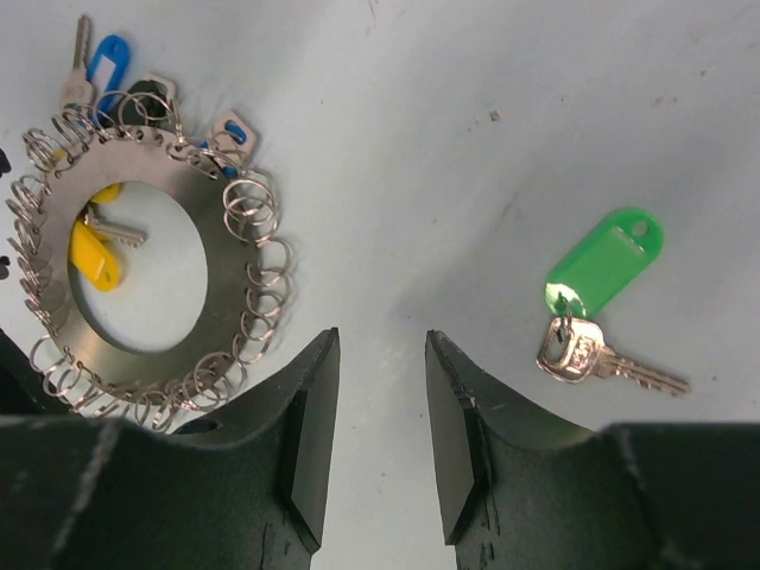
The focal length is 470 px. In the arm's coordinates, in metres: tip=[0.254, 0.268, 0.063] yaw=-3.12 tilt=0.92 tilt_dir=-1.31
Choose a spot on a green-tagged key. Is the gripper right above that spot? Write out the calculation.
Green-tagged key: pixel (624, 244)
Where the gripper would land: (417, 326)
Error right in the picture ≈ 0.079 m
Error up in the picture ≈ 0.032 m
Picture right, in the arm's axes = (cos(yaw), sin(yaw)) = (cos(-3.12), sin(-3.12)) = (-1.000, -0.022)
Picture up, in the arm's axes = (-sin(yaw), cos(yaw)) = (0.022, -1.000)
Move = error right × picture right + error up × picture up = 0.079 × (-1.000, -0.022) + 0.032 × (0.022, -1.000) = (-0.078, -0.034) m
New position = tip + move = (0.254, 0.268) + (-0.078, -0.034) = (0.176, 0.234) m
Length of the move = √((-0.078)² + (-0.034)²) = 0.085 m
Lined up (within 0.02 m)? 0.085 ≥ 0.02, so no
